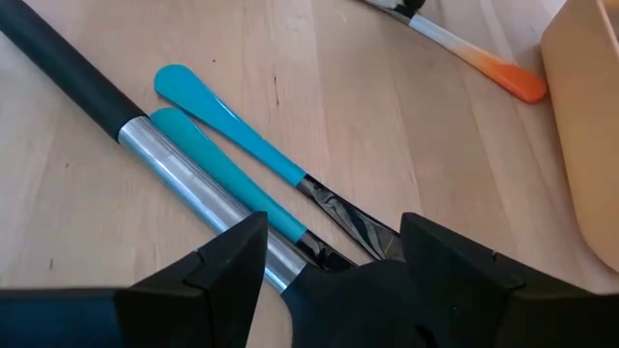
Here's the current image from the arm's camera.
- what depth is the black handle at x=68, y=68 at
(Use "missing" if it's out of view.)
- 154 mm.
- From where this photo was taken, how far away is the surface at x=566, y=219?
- 171 mm.
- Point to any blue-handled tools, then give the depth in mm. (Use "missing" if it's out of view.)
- x=243, y=145, 163 mm
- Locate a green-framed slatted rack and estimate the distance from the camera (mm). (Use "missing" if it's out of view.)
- missing
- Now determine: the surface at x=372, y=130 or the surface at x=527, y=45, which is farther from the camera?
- The surface at x=527, y=45.
